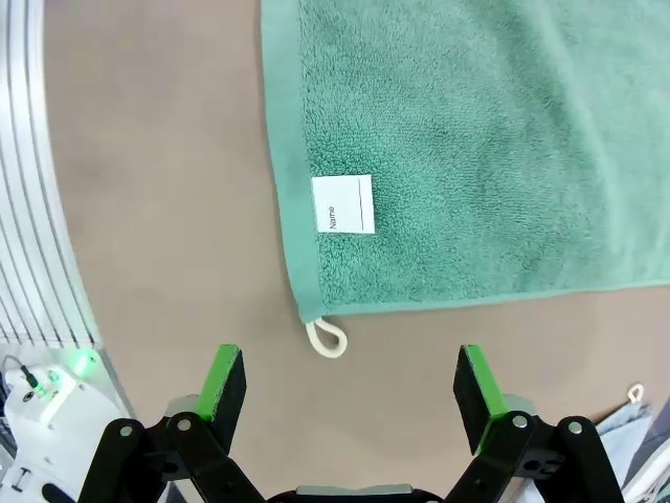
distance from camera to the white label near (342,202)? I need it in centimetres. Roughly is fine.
about 20 centimetres
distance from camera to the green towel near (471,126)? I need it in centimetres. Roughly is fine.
about 18 centimetres
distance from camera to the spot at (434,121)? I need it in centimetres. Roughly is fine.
about 18 centimetres
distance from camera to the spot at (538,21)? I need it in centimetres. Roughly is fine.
about 16 centimetres
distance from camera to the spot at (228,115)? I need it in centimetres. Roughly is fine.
about 18 centimetres
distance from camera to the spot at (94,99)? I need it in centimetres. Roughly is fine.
about 16 centimetres
